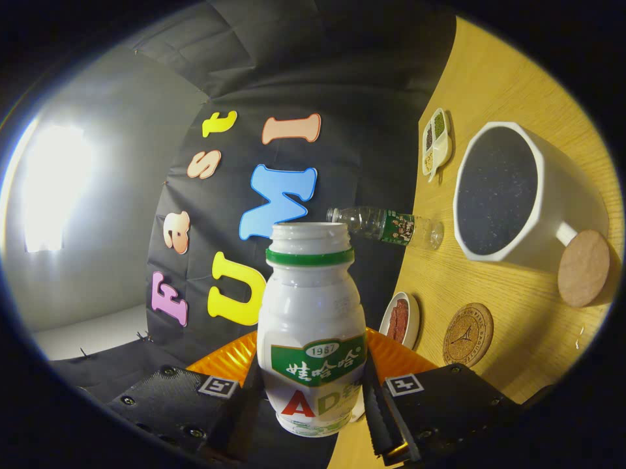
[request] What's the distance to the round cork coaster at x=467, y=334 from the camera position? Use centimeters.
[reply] Approx. 15.6 cm
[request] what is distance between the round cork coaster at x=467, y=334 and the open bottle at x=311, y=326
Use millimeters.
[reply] Approx. 195 mm
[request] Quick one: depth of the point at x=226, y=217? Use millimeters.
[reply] Approx. 847 mm
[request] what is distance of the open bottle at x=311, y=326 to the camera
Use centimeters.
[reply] Approx. 8.2 cm
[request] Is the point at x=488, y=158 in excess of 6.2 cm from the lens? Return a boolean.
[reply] True
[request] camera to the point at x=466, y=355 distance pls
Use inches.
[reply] Approx. 5.4 in
